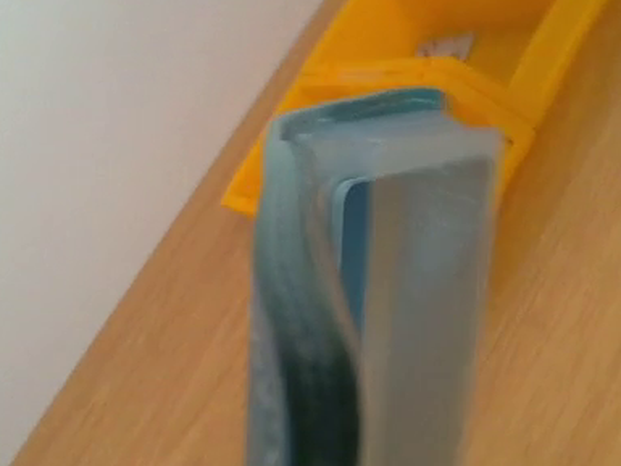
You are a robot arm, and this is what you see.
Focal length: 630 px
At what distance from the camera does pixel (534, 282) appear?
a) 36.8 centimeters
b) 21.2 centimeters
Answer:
a
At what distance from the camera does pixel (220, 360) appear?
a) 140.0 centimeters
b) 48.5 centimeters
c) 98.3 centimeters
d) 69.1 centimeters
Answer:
b
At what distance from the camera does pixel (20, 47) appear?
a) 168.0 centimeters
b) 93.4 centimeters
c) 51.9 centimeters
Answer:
c
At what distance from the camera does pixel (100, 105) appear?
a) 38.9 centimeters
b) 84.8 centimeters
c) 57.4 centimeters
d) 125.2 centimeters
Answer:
c
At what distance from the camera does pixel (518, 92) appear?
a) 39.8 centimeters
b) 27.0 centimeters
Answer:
a
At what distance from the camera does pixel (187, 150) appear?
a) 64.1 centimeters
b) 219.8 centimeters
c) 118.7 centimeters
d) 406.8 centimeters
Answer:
a
